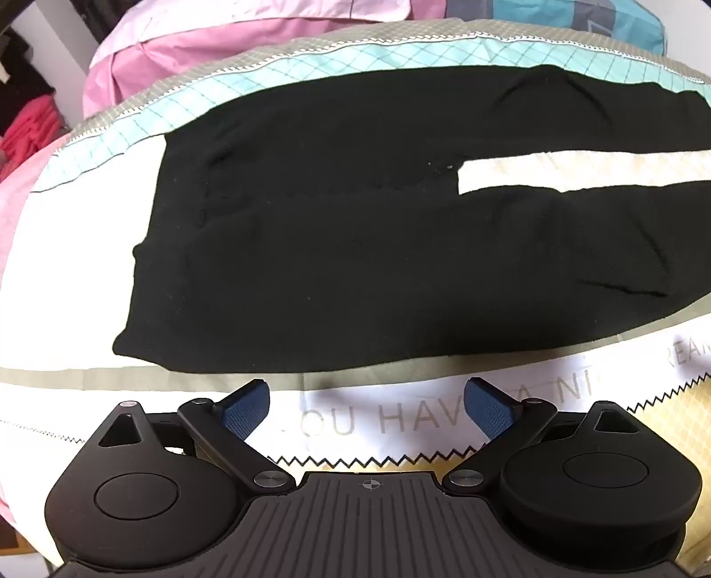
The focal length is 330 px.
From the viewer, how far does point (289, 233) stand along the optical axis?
24.2cm

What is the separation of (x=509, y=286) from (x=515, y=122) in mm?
184

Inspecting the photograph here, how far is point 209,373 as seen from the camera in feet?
0.708

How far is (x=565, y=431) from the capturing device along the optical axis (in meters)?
0.081

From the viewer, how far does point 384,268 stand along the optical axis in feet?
0.725

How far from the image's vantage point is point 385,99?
286 mm

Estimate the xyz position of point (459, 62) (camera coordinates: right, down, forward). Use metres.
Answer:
(0.108, -0.278, 0.301)

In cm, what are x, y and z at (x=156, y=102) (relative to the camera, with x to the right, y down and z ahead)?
(-29.2, -27.5, 32.8)

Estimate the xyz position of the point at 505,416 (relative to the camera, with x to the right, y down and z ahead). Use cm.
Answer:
(4.9, 4.1, 10.5)

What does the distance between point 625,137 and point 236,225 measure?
1.344ft

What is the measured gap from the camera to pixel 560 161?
0.247 meters

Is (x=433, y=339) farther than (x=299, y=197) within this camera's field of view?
No

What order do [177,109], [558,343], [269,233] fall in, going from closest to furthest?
1. [558,343]
2. [269,233]
3. [177,109]

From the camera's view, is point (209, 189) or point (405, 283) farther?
point (209, 189)

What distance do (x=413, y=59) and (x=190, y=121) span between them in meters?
0.269

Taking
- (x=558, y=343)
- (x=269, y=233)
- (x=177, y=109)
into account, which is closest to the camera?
(x=558, y=343)

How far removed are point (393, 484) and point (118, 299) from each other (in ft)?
1.005

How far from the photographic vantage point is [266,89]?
30.2 cm

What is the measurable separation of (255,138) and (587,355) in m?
0.339

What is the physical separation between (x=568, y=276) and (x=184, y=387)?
28.6 cm

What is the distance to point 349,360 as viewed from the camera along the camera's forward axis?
0.681 ft

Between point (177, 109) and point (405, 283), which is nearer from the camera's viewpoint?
point (405, 283)

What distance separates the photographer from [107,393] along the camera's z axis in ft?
0.707
